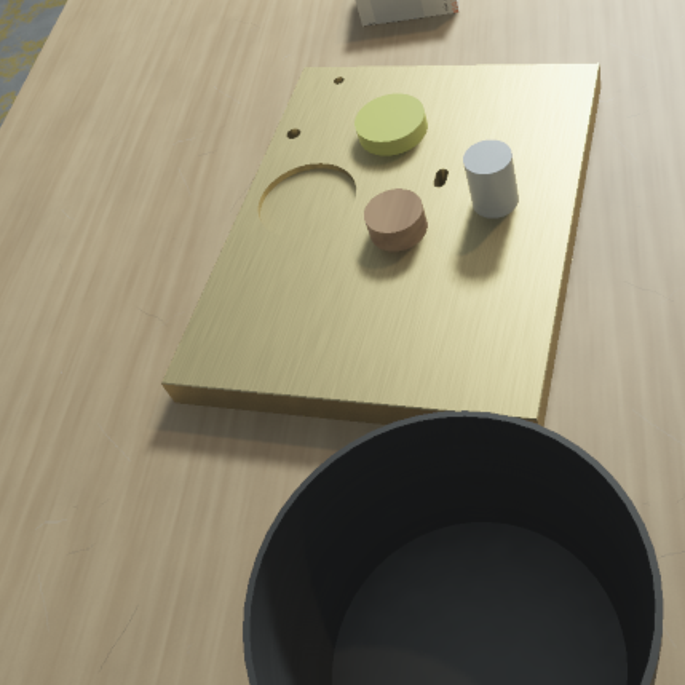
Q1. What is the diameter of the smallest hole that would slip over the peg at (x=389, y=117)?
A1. 36 millimeters

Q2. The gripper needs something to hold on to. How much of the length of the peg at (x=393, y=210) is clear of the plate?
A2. 13 millimeters

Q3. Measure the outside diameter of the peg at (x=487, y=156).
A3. 22 millimeters

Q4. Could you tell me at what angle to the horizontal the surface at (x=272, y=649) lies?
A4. 86°

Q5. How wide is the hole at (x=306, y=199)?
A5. 50 millimeters

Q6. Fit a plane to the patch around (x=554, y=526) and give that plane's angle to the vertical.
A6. 15°

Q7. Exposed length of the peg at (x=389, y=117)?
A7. 9 millimeters

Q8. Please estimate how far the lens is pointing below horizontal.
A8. 51°

